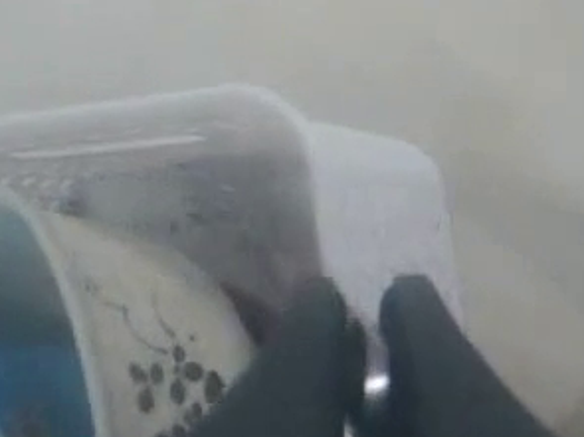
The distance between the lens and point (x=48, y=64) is 0.321 m.
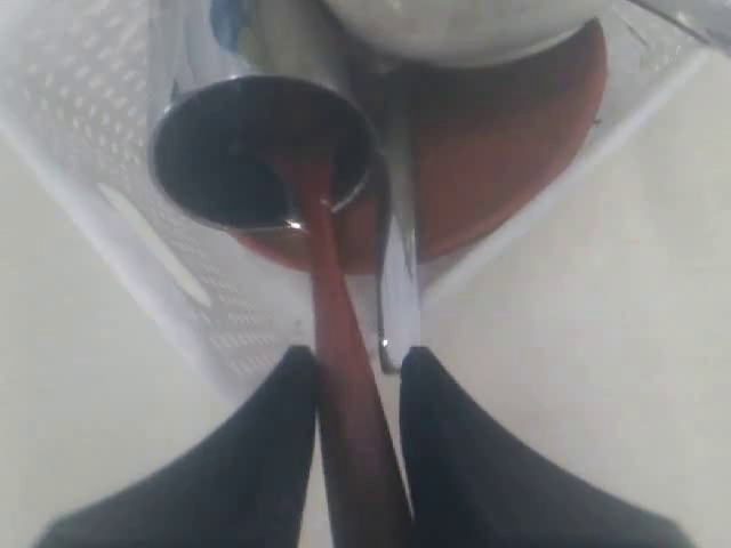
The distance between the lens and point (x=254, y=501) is 0.061 m.
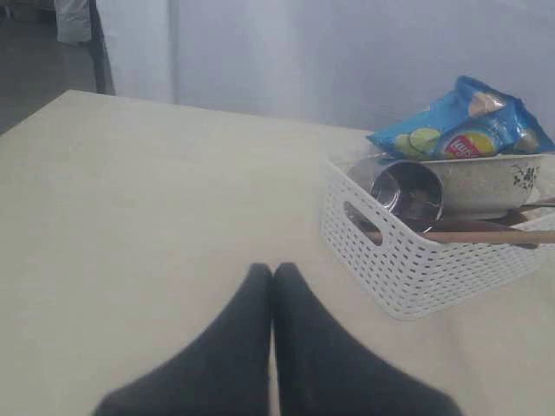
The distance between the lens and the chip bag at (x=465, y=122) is 0.392 m.
